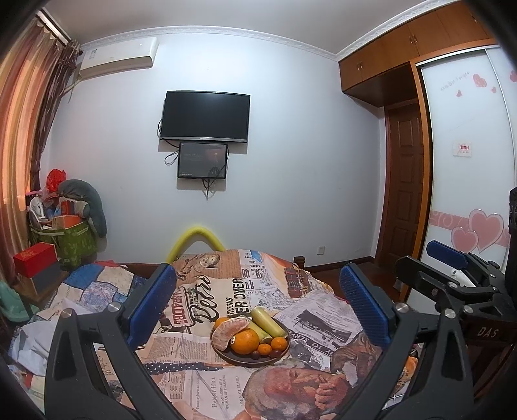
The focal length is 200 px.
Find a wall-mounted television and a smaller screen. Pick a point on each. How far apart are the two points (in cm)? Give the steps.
Wall-mounted television: at (205, 116), depth ≈ 145.2 cm
Smaller screen: at (202, 160), depth ≈ 149.9 cm
Gap across the image ≈ 36.4 cm
Depth gap = 149.9 − 145.2 = 4.7 cm
Straight-line distance = √(gap across the image² + depth gap²) = √(36.4² + 4.7²) = 36.7 cm
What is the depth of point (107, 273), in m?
0.818
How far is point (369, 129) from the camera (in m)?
2.017
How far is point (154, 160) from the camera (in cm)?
145.9
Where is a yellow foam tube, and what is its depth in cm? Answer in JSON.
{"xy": [196, 231], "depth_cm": 160.5}
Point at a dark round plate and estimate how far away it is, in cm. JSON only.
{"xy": [240, 361], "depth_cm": 33.1}
